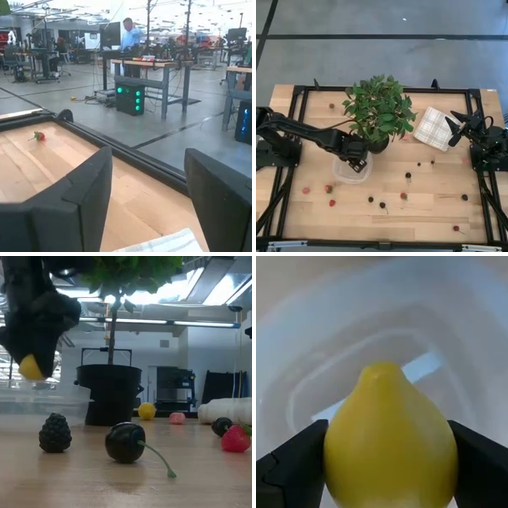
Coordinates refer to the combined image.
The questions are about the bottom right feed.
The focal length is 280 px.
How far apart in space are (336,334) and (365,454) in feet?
0.34

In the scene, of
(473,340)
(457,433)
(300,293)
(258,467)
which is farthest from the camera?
(473,340)

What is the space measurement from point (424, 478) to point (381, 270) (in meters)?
0.13

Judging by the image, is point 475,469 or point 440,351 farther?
point 440,351

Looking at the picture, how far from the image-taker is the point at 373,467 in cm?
8.0

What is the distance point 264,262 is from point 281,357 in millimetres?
57

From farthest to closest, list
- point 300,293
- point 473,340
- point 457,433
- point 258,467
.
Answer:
point 473,340
point 300,293
point 457,433
point 258,467

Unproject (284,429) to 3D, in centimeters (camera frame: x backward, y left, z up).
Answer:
(-17.2, 6.3, -3.1)

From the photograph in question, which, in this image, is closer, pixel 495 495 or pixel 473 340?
pixel 495 495

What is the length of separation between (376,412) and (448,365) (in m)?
0.11

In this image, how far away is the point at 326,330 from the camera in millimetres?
168

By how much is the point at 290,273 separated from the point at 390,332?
0.07 m

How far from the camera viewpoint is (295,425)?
0.17 meters

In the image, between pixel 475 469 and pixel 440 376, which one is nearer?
pixel 475 469

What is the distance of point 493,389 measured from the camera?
189mm

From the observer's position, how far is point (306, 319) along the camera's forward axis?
0.541ft

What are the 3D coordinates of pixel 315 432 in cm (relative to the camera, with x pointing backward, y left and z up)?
(-8.9, 2.2, -1.7)

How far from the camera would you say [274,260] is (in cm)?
15.7

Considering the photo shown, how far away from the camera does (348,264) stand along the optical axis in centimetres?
16.4

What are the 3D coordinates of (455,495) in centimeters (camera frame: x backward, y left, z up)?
(-9.0, -2.3, -3.6)

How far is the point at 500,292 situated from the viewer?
181 mm

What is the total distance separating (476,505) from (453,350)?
120mm

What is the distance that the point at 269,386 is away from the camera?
16.7cm
